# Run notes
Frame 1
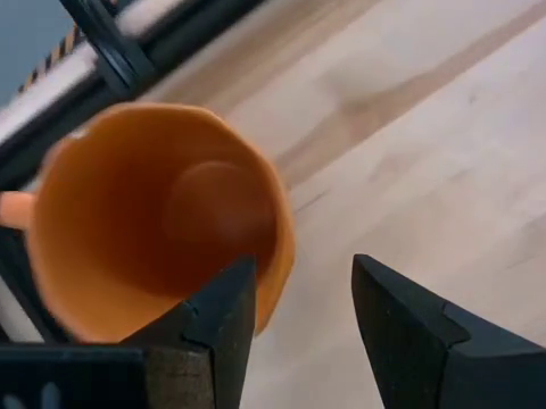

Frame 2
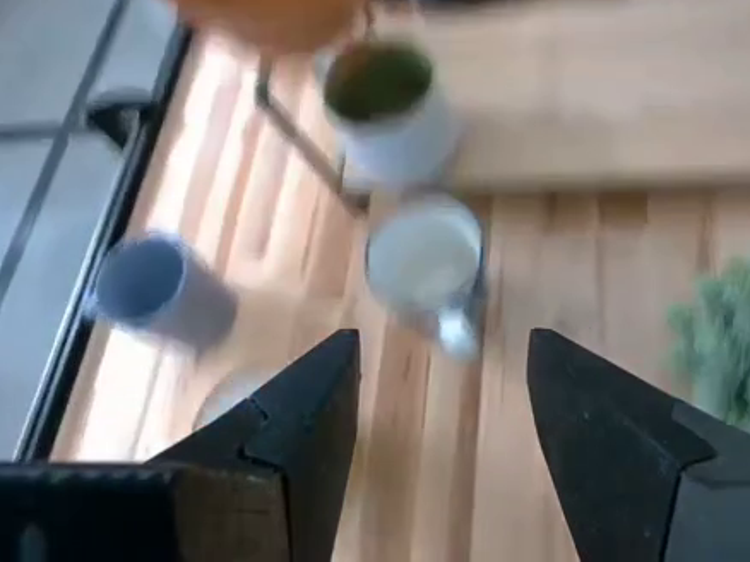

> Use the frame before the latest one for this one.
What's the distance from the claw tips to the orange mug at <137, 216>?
11.9 centimeters from the fingertips.
